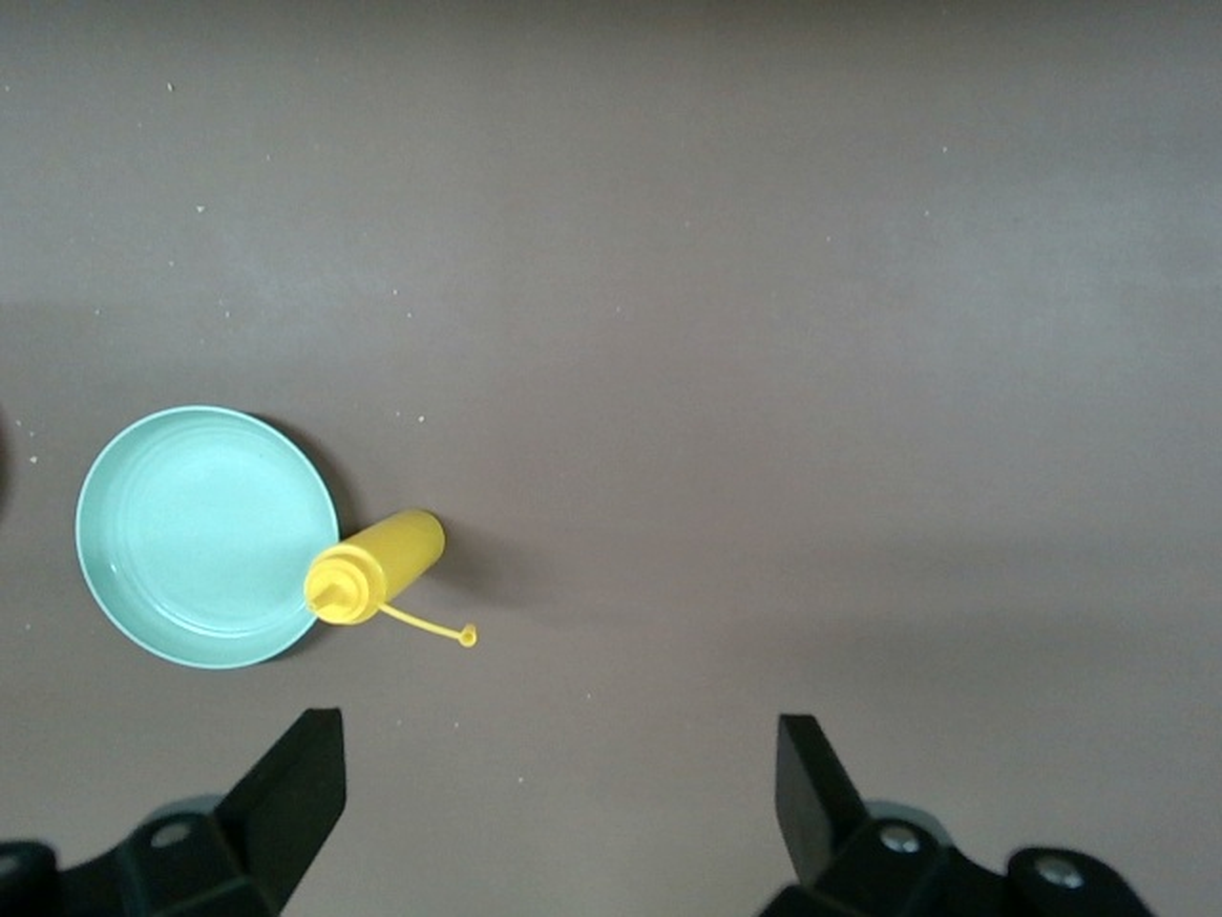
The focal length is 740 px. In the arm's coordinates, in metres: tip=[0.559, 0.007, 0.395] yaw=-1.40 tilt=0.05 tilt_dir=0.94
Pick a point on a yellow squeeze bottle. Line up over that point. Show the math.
Yellow squeeze bottle: pixel (363, 572)
Where the gripper would land: (613, 498)
Error right in the picture ≈ -0.138 m
Error up in the picture ≈ -0.023 m
Picture right, in the arm's axes = (cos(yaw), sin(yaw)) = (cos(-1.40), sin(-1.40)) = (0.170, -0.985)
Picture up, in the arm's axes = (-sin(yaw), cos(yaw)) = (0.985, 0.170)
Move = error right · picture right + error up · picture up = -0.138 · (0.170, -0.985) + (-0.023) · (0.985, 0.170) = (-0.046, 0.132) m
Target = tip + move = (0.559, 0.007) + (-0.046, 0.132) = (0.513, 0.139) m
Distance to move = √((-0.046)² + 0.132²) = 0.140 m
Lined up to begin with (within 0.02 m)? 0.140 ≥ 0.02, so no
